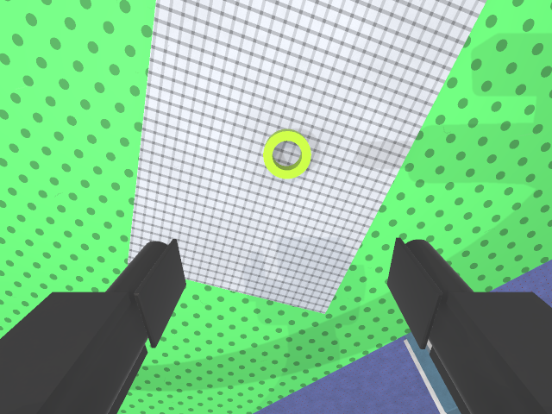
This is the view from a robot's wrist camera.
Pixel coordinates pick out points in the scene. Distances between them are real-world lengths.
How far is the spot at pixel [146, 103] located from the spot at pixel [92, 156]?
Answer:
4 inches
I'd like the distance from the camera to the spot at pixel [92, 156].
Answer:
12 inches
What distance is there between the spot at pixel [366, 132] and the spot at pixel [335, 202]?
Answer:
3 inches
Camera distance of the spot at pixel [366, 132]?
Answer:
11 inches
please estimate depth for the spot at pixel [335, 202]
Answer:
13 inches
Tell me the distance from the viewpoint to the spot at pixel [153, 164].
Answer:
12 inches
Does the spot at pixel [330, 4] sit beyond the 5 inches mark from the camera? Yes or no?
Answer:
yes
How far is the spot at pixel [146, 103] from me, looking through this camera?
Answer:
11 inches
